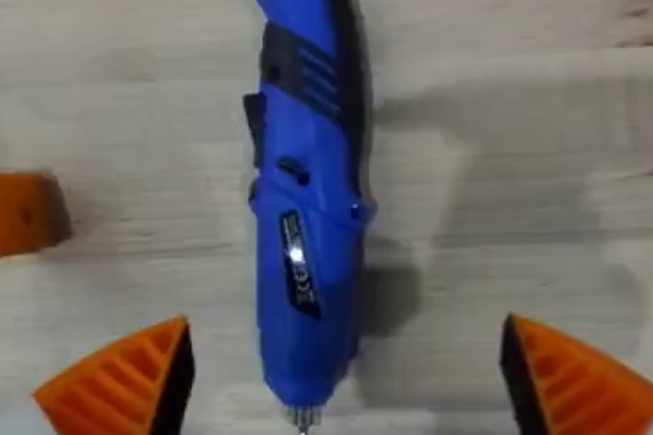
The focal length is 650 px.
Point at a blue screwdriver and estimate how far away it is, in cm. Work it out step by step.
Position in the image: (304, 112)
Edges: (258, 220), (369, 215)
Size in pixels = sqrt((369 - 258)**2 + (220 - 215)**2) = 111 px
Real size ~ 5.2 cm
Distance = focal length * real size / size in pixels = 650 * 5.2 / 111 = 30.5 cm
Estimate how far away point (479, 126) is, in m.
0.319
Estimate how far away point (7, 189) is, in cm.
30.7
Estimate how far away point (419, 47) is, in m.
0.315
